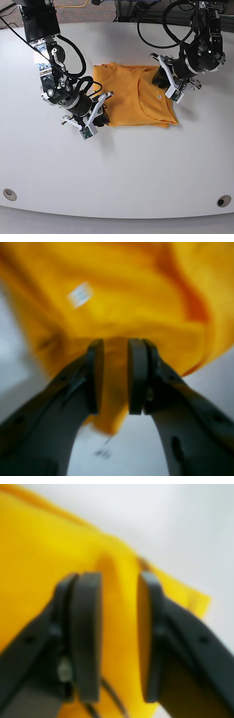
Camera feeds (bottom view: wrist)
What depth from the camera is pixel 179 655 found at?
0.078 m

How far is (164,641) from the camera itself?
0.084 meters

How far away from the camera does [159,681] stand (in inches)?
3.64

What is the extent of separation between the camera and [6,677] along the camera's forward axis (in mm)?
69
